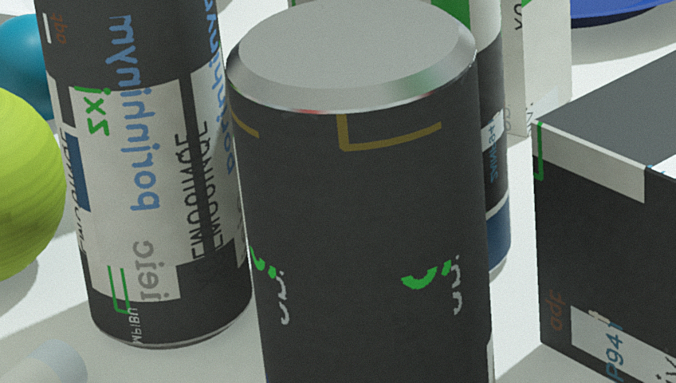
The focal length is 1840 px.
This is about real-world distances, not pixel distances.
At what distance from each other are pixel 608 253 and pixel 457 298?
2.20 inches

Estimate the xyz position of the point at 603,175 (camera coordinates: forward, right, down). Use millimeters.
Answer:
(514, 74, -5)

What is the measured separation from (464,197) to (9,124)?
0.184 meters

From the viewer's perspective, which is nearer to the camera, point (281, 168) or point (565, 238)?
point (281, 168)

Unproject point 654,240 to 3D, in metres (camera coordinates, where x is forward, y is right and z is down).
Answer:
(0.508, 0.087, 0.014)

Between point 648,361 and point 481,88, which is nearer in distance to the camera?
point 648,361

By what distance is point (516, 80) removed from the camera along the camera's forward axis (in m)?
0.676

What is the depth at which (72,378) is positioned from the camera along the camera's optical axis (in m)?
0.555

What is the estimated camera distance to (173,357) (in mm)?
580

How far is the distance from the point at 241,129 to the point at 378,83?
42 mm

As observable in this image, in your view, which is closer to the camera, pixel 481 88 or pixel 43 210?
pixel 481 88

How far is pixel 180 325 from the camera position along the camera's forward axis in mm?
575

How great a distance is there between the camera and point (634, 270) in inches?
20.44

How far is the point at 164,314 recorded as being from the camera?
0.573m

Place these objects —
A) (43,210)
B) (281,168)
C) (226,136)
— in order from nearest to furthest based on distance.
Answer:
(281,168)
(226,136)
(43,210)

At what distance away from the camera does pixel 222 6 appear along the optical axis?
821mm

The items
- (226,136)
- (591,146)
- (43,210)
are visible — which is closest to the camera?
(591,146)

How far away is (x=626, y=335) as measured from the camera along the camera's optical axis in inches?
20.98

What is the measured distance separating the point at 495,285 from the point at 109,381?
12.8 cm

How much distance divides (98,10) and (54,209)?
108mm

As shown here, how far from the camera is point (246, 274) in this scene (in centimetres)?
59.1

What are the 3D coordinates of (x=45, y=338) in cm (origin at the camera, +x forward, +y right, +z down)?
(59.6, -9.5, 4.7)

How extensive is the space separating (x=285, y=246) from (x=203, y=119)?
0.081 meters
